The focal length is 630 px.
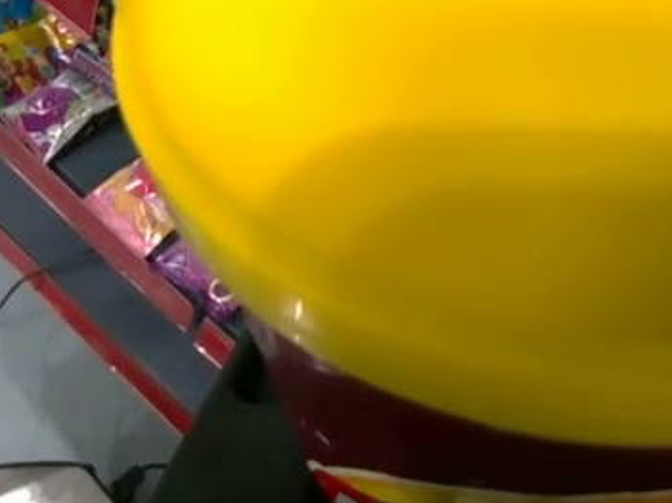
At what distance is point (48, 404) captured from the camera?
1149mm

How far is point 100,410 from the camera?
1142 millimetres

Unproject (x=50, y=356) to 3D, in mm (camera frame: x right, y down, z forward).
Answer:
(-500, 187, 1182)

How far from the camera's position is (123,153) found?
2.666 feet

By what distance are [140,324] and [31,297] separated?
0.866 feet

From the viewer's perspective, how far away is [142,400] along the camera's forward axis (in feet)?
3.732

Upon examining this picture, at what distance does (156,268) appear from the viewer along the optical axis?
725 millimetres

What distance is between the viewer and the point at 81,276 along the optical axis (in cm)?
114.5

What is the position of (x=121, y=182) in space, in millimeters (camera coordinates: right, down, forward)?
(-248, -81, 771)

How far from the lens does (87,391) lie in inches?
45.55

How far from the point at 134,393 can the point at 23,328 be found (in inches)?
9.55

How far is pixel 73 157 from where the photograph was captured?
2.633 ft

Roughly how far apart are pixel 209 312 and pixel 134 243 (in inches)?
4.92

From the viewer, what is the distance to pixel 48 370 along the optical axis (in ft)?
3.848

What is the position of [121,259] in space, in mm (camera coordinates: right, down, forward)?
(-242, 9, 753)
